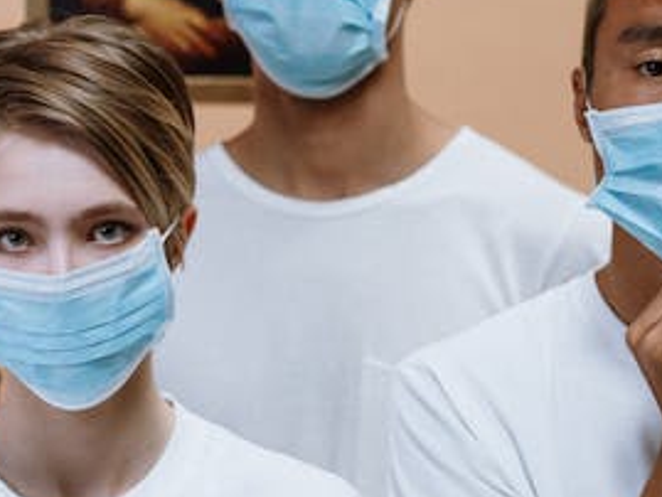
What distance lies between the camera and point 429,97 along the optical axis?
12.1ft

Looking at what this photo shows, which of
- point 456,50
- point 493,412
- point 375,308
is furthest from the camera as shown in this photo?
point 456,50

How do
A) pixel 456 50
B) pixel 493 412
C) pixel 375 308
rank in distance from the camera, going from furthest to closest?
1. pixel 456 50
2. pixel 375 308
3. pixel 493 412

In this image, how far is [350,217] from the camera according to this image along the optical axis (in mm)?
2581

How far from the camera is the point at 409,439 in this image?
203 cm

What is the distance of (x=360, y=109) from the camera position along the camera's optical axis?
8.64ft

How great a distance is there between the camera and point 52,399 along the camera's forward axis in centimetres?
201

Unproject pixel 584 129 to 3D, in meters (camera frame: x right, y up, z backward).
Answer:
(0.27, 0.13, -2.08)

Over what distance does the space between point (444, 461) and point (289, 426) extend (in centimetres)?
55

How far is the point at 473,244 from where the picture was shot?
2.55m

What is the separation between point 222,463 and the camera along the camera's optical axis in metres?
2.05

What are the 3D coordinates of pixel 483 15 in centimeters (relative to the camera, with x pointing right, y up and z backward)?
(29, 44, -368)

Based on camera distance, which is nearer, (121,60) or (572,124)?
(121,60)

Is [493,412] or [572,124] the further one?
[572,124]

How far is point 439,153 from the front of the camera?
2.64 meters

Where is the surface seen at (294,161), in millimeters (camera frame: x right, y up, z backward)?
(-50, 118, -2645)

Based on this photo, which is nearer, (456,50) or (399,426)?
(399,426)

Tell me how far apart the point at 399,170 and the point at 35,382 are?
2.54 ft

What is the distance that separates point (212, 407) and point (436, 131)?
1.61ft

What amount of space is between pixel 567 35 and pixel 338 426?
4.58 feet

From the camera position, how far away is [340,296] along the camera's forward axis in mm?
2536

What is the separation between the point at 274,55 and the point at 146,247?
654mm

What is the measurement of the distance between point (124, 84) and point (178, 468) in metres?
0.40
